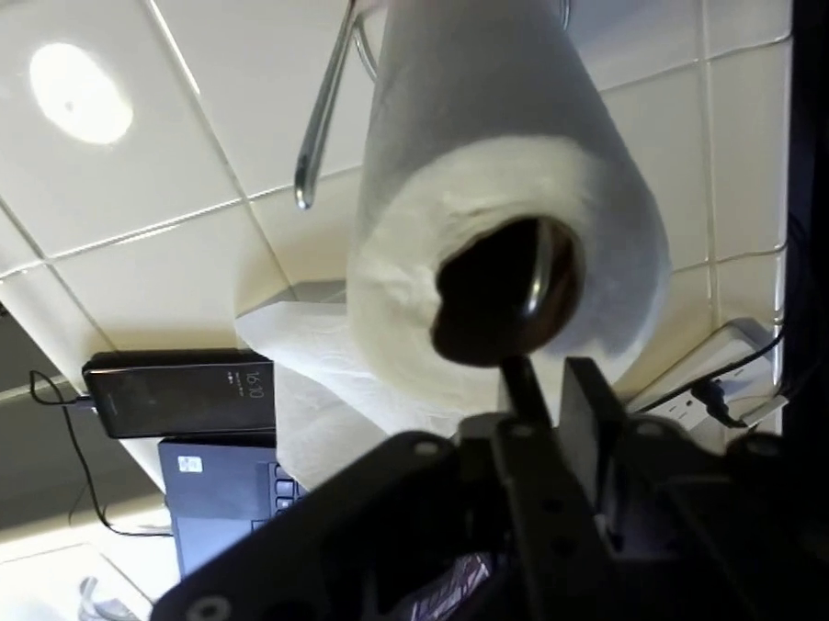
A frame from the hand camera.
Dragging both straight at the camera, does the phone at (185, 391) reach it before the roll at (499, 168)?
no
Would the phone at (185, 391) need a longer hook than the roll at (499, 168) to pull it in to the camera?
yes
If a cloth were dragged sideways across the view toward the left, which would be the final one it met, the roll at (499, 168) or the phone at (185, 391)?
the phone
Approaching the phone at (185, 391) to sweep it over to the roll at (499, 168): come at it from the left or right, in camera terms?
left
